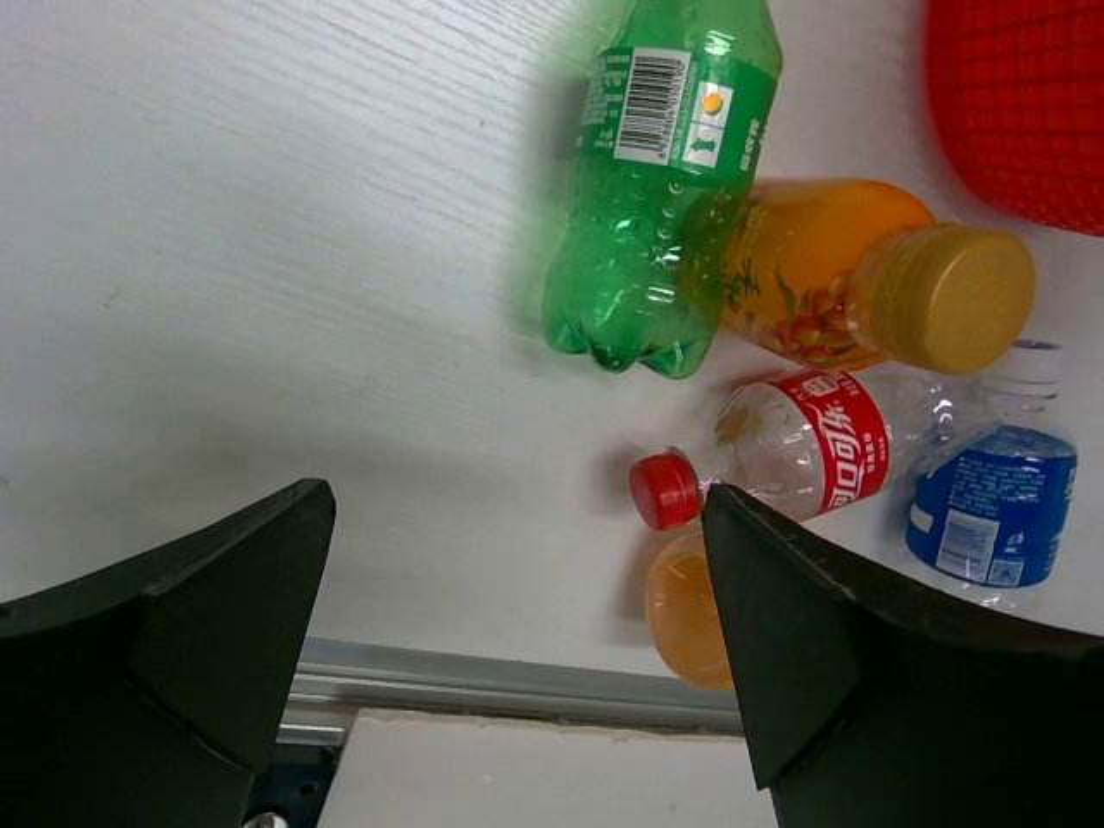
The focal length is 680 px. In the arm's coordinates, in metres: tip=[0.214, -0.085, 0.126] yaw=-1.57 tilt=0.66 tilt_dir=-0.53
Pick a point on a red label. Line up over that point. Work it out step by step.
Red label: at (834, 401)
Where the gripper would land: (413, 371)
Error right in the image ≈ 0.153 m
Error up in the image ≈ -0.014 m
Image right, in the arm's axes = (cos(yaw), sin(yaw)) = (cos(-1.57), sin(-1.57)) = (0.001, -1.000)
Image up, in the arm's axes = (-sin(yaw), cos(yaw)) = (1.000, 0.001)
Move = error right × image right + error up × image up = 0.153 × (0.001, -1.000) + (-0.014) × (1.000, 0.001) = (-0.014, -0.153) m
New position = tip + move = (0.214, -0.085) + (-0.014, -0.153) = (0.200, -0.238) m
Distance to move = √((-0.014)² + (-0.153)²) = 0.154 m
Lined up before the move (within 0.02 m)? 0.154 ≥ 0.02, so no
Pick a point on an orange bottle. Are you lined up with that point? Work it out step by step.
Orange bottle: at (846, 276)
Where the gripper would land: (413, 371)
Error right in the image ≈ 0.113 m
Error up in the image ≈ 0.039 m
Image right, in the arm's axes = (cos(yaw), sin(yaw)) = (cos(-1.57), sin(-1.57)) = (0.001, -1.000)
Image up, in the arm's axes = (-sin(yaw), cos(yaw)) = (1.000, 0.001)
Move = error right × image right + error up × image up = 0.113 × (0.001, -1.000) + 0.039 × (1.000, 0.001) = (0.039, -0.113) m
New position = tip + move = (0.214, -0.085) + (0.039, -0.113) = (0.253, -0.198) m
Distance to move = √(0.039² + (-0.113)²) = 0.120 m
Lined up (within 0.02 m)? 0.120 ≥ 0.02, so no
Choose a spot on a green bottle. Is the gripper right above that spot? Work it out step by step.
Green bottle: at (680, 99)
Where the gripper would land: (413, 371)
Error right in the image ≈ 0.071 m
Error up in the image ≈ 0.089 m
Image right, in the arm's axes = (cos(yaw), sin(yaw)) = (cos(-1.57), sin(-1.57)) = (0.001, -1.000)
Image up, in the arm's axes = (-sin(yaw), cos(yaw)) = (1.000, 0.001)
Move = error right × image right + error up × image up = 0.071 × (0.001, -1.000) + 0.089 × (1.000, 0.001) = (0.089, -0.071) m
New position = tip + move = (0.214, -0.085) + (0.089, -0.071) = (0.303, -0.156) m
Distance to move = √(0.089² + (-0.071)²) = 0.114 m
Lined up (within 0.02 m)? 0.114 ≥ 0.02, so no
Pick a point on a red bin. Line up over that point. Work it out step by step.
Red bin: at (1013, 64)
Where the gripper would land: (413, 371)
Error right in the image ≈ 0.214 m
Error up in the image ≈ 0.107 m
Image right, in the arm's axes = (cos(yaw), sin(yaw)) = (cos(-1.57), sin(-1.57)) = (0.001, -1.000)
Image up, in the arm's axes = (-sin(yaw), cos(yaw)) = (1.000, 0.001)
Move = error right × image right + error up × image up = 0.214 × (0.001, -1.000) + 0.107 × (1.000, 0.001) = (0.107, -0.214) m
New position = tip + move = (0.214, -0.085) + (0.107, -0.214) = (0.321, -0.299) m
Distance to move = √(0.107² + (-0.214)²) = 0.239 m
Lined up before the move (within 0.02 m)? 0.239 ≥ 0.02, so no
